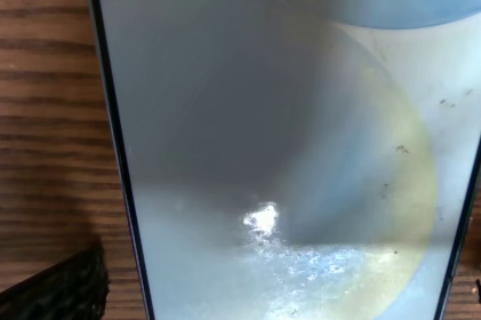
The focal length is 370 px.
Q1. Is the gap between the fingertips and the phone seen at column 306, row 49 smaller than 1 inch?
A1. No.

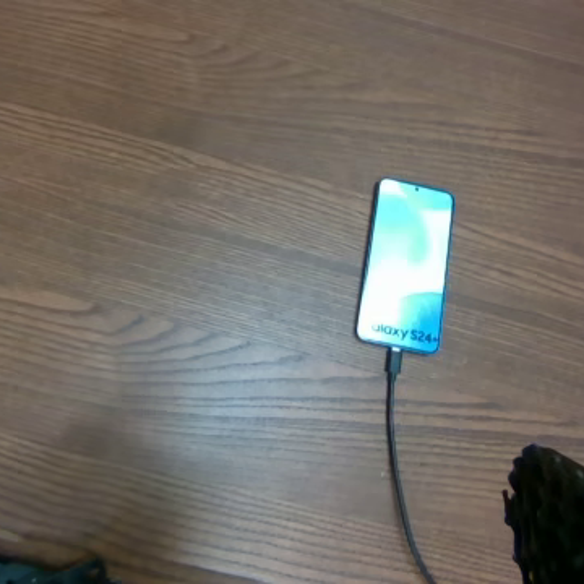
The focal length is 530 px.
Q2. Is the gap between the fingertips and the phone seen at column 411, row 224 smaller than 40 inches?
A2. Yes.

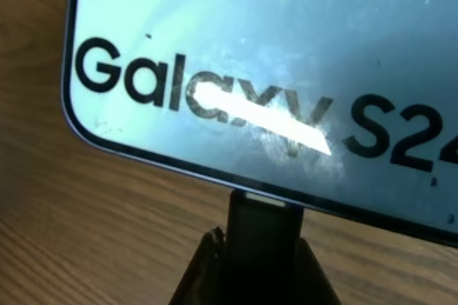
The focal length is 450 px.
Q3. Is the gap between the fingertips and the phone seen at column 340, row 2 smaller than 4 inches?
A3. Yes.

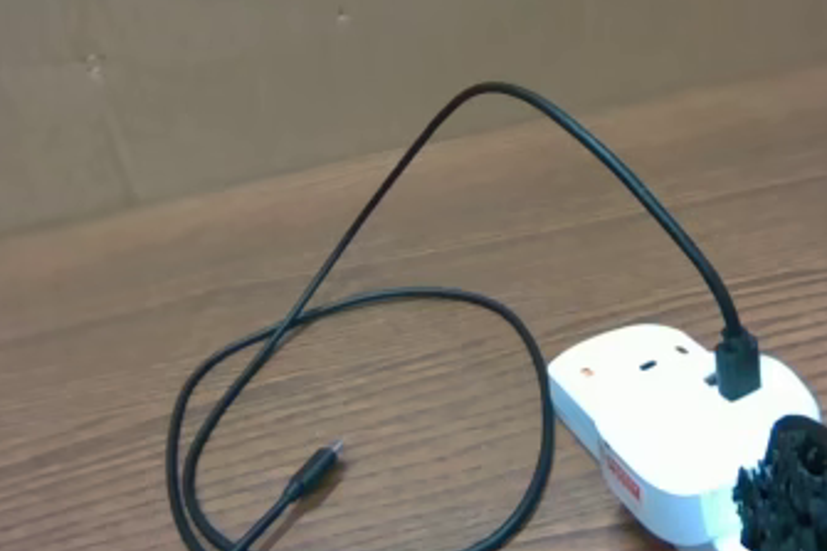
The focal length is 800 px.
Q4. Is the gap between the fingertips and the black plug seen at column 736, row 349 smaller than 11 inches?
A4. Yes.

